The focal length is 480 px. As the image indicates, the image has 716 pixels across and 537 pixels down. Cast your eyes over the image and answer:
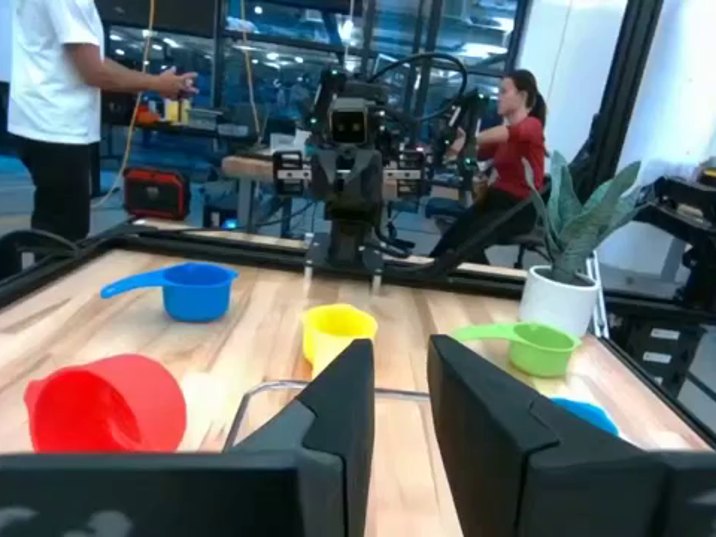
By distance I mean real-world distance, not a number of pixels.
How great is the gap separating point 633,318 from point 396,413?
55.4 centimetres

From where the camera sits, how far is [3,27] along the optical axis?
3576 mm

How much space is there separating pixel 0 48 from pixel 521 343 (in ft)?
14.912

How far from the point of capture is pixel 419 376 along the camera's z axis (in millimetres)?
506

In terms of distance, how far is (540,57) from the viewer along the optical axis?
386.4 centimetres

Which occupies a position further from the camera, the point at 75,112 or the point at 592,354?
the point at 75,112

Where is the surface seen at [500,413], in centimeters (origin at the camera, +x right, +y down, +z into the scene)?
(2.0, 2.1, 6.8)

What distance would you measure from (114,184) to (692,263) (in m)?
3.825

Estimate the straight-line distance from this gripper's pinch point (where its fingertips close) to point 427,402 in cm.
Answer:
37.1

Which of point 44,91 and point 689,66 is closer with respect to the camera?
point 44,91

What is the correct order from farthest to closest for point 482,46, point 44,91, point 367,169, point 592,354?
1. point 482,46
2. point 44,91
3. point 592,354
4. point 367,169

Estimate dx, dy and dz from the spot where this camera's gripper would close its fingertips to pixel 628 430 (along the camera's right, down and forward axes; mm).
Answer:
(251, 135, 351)

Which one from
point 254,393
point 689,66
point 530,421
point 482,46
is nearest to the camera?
point 530,421

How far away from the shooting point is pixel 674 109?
11.331ft

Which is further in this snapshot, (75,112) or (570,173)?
(75,112)

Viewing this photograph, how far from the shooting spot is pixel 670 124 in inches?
137.08

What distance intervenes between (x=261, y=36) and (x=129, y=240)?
368.6cm

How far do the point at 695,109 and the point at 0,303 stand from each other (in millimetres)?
4189

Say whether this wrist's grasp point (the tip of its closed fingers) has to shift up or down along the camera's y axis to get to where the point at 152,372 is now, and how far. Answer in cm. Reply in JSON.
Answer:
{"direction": "down", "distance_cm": 4.8}

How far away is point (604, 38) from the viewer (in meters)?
3.671

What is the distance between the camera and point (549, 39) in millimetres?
3821

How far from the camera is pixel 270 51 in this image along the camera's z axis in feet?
13.023

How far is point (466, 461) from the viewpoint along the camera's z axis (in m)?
0.079

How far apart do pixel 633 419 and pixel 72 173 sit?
6.103ft

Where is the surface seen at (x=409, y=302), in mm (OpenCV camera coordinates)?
(76, 50, 712)

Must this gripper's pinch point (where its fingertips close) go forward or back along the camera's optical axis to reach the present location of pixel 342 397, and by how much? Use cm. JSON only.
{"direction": "back", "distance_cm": 3.6}

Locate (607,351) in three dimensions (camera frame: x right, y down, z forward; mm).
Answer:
(331, 110, 637)
